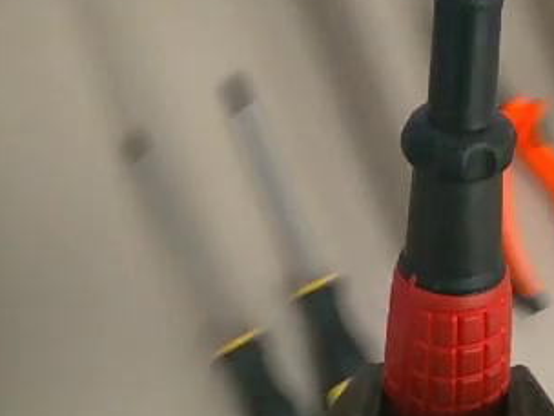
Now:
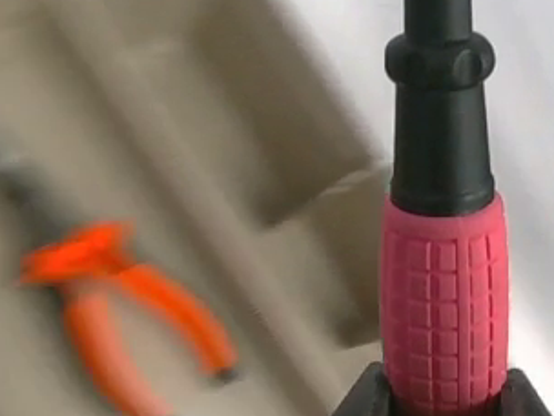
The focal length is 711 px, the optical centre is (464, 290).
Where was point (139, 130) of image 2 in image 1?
out of view
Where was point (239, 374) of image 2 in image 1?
out of view
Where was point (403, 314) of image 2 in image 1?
moved
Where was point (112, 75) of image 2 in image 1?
out of view
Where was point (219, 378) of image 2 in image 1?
out of view
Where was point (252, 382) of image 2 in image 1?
out of view
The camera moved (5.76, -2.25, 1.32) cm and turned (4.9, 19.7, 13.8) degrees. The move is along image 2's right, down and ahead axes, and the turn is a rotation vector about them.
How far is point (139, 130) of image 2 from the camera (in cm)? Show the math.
Match in image 1: out of view, so can't triangulate
Depth ~ 30.9 cm
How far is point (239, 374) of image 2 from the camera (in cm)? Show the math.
Match in image 1: out of view, so can't triangulate
Depth ~ 34.5 cm
